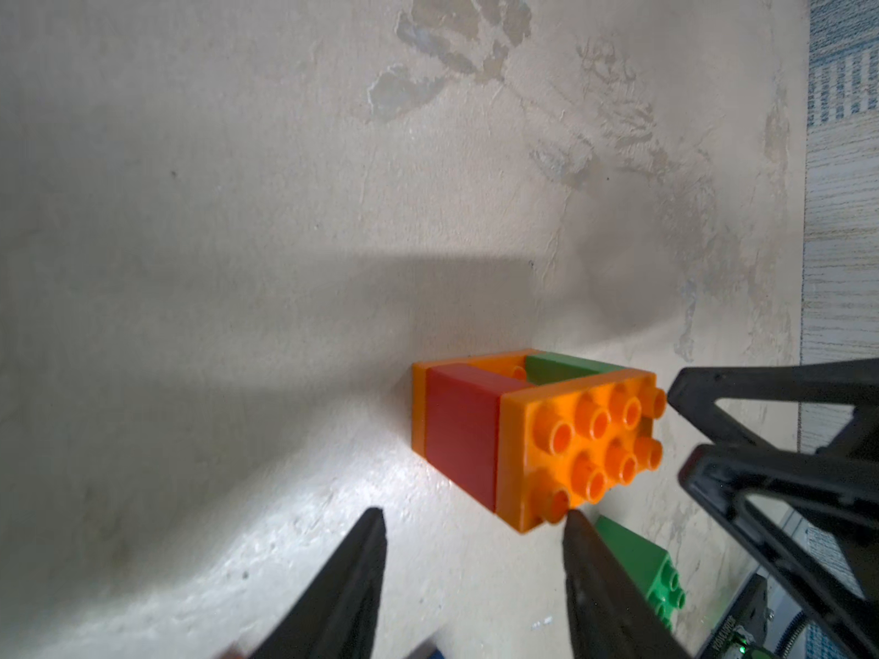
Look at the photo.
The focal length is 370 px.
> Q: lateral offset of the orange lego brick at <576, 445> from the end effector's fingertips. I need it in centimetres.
From here, 2.8 cm right.
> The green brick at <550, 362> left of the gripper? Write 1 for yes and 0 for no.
0
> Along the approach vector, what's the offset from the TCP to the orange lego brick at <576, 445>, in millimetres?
15 mm forward.
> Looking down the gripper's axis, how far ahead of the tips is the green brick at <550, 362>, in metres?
0.062 m more.
